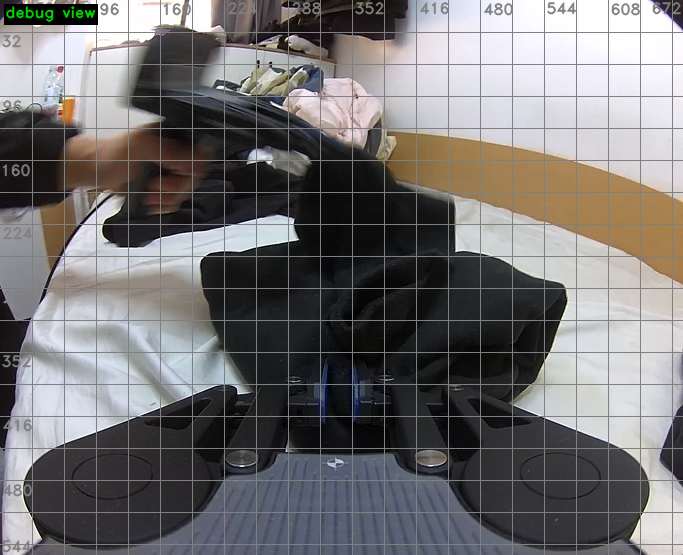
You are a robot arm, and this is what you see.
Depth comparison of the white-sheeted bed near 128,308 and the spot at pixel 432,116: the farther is the spot at pixel 432,116.
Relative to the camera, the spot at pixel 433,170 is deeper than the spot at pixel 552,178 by 39 centimetres.
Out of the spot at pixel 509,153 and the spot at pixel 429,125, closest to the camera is the spot at pixel 509,153.
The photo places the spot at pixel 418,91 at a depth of 114 centimetres.
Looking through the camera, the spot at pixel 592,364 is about 22 centimetres away.
